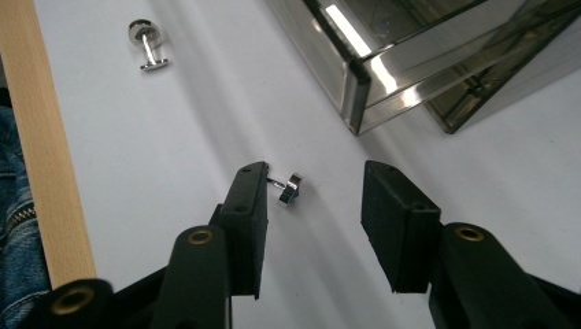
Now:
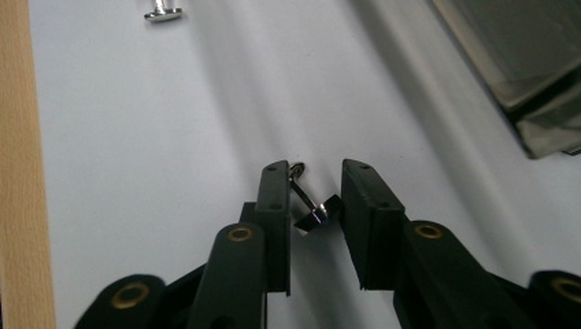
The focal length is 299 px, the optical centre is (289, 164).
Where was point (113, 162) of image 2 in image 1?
[128, 177]
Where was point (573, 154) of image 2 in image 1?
[452, 133]
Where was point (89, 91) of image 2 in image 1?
[105, 127]
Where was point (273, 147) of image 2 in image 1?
[245, 153]
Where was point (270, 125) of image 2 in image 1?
[241, 137]
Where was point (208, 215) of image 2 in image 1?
[203, 206]
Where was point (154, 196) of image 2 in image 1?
[162, 198]
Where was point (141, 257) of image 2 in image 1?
[157, 241]
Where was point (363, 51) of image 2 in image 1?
[304, 76]
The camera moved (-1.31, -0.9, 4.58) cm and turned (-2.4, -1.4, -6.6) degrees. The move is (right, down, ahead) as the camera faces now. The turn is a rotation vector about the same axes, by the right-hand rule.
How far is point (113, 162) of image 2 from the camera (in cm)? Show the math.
Same point in image 1: (128, 177)
Lens distortion: small
Without the rotation = (128, 177) rotated by (2.4, 1.4, 6.6) degrees = (138, 146)
Parallax in x = 138 - 113 = 25 px
Pixels from centre = 138 - 289 = -151 px
Depth = (focal length · move right - pixels from centre · move ahead) / parallax = (299 · (-1.31) - (-151) · 4.58) / 25 = (-391.69 - (-691.58)) / 25 = 299.89 / 25 = 12.0 cm
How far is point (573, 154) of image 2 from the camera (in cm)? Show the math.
Same point in image 1: (452, 133)
Lens distortion: small
Without the rotation = (452, 133) rotated by (2.4, 1.4, 6.6) degrees = (466, 140)
Parallax in x = 466 - 573 = -107 px
Pixels from centre = 466 - 289 = 177 px
Depth = (focal length · move right - pixels from centre · move ahead) / parallax = (299 · (-1.31) - 177 · 4.58) / (-107) = (-391.69 - 810.66) / (-107) = -1202.35 / (-107) = 11.2 cm
